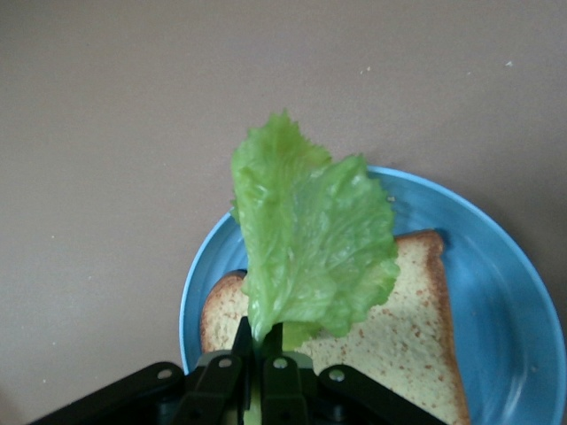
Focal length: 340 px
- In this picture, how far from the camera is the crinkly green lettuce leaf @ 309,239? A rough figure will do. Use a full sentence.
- In camera coordinates, the crinkly green lettuce leaf @ 309,239 has a depth of 6 in.
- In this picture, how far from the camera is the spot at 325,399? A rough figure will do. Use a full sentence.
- In camera coordinates, the spot at 325,399 has a depth of 4 in.
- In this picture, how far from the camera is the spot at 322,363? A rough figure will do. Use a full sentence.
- In camera coordinates, the spot at 322,363 has a depth of 7 in.
